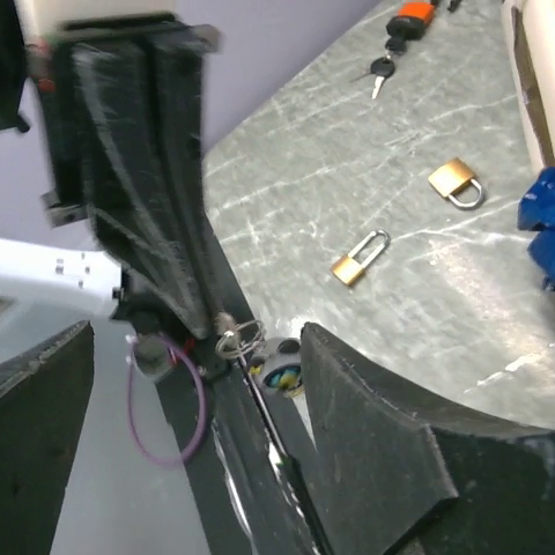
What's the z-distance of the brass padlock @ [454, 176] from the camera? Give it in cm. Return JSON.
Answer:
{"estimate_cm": 48.0}
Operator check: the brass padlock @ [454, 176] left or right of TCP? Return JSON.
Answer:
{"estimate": "right"}
